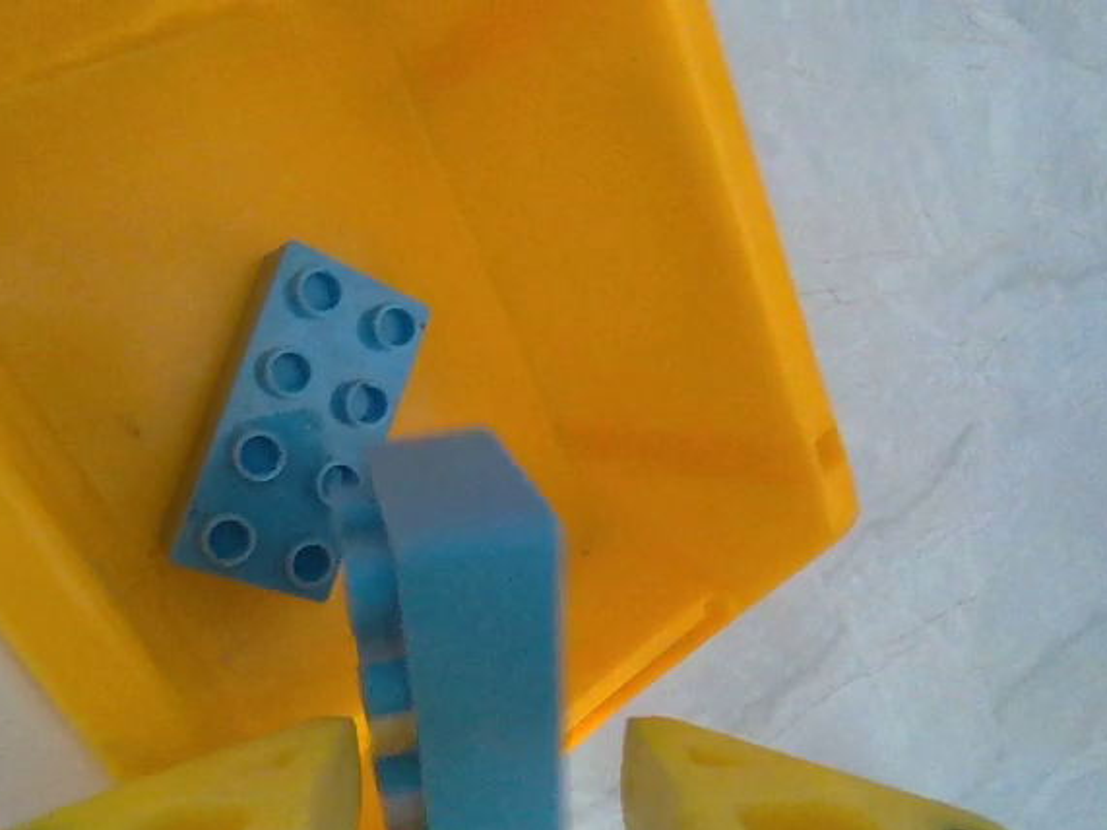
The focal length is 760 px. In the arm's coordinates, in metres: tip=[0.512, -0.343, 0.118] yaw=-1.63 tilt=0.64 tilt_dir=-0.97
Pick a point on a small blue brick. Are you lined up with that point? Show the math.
Small blue brick: at (330, 353)
Going straight down, the gripper lands at: (491, 756)
Offset right in the image: about 0.004 m
Offset up in the image: about 0.053 m
Image right, in the arm's axes = (cos(yaw), sin(yaw)) = (cos(-1.63), sin(-1.63)) = (-0.059, -0.998)
Image up, in the arm's axes = (-sin(yaw), cos(yaw)) = (0.998, -0.059)
Move = offset right * image right + offset up * image up = 0.004 * (-0.059, -0.998) + 0.053 * (0.998, -0.059) = (0.053, -0.007) m
Target = tip + move = (0.512, -0.343) + (0.053, -0.007) = (0.565, -0.350) m
Length of the move = sqrt(0.053^2 + (-0.007)^2) = 0.053 m
Lined up (within 0.02 m)? 0.053 >= 0.02, so no
